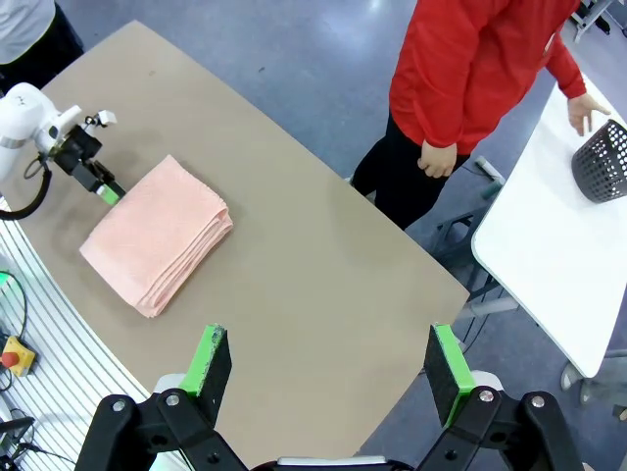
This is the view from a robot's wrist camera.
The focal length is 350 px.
Quick check: how far is pixel (x=511, y=330) from pixel (x=557, y=268) in centimetres? -> 110.2 centimetres.
I need the actual distance from pixel (x=479, y=113) to pixel (x=327, y=213), not the on-screen one. Measure in centimetres. -> 39.9 centimetres.
how far between pixel (x=66, y=417) and pixel (x=337, y=215)
Measure in centimetres. -> 83.7 centimetres.
how far away is pixel (x=245, y=272) from the camera in this shot
Measure in centimetres. -> 68.4 centimetres.
Pixel (x=511, y=330) — depth in centimetres? -> 174.3 centimetres.
